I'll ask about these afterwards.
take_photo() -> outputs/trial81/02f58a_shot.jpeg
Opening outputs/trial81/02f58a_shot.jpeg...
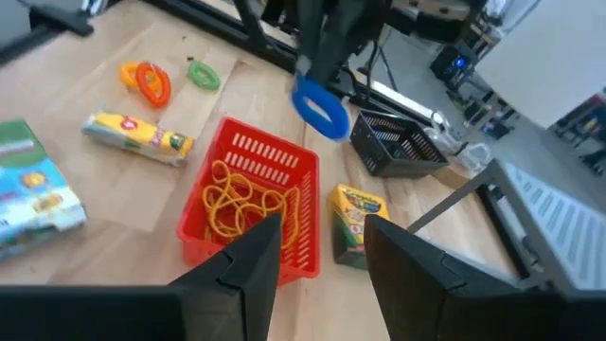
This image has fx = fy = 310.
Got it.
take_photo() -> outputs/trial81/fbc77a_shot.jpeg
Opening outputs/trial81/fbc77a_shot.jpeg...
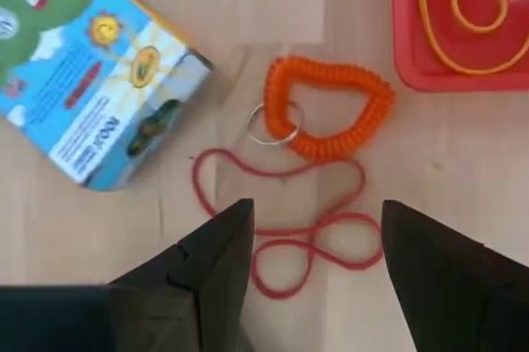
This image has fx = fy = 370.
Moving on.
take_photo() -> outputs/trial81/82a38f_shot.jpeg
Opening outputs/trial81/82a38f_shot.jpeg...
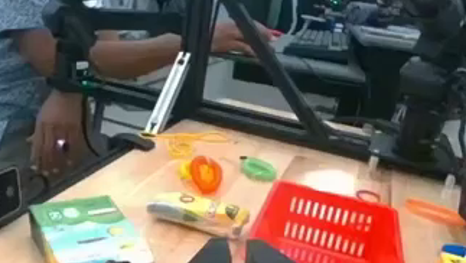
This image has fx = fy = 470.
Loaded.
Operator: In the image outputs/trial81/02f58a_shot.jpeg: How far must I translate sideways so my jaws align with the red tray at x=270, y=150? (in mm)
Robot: 43 left
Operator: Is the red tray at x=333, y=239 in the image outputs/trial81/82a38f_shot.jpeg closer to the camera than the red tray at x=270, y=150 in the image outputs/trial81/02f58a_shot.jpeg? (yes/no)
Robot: No.
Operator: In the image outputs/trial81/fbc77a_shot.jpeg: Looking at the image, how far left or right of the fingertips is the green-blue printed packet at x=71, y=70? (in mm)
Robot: 99 left
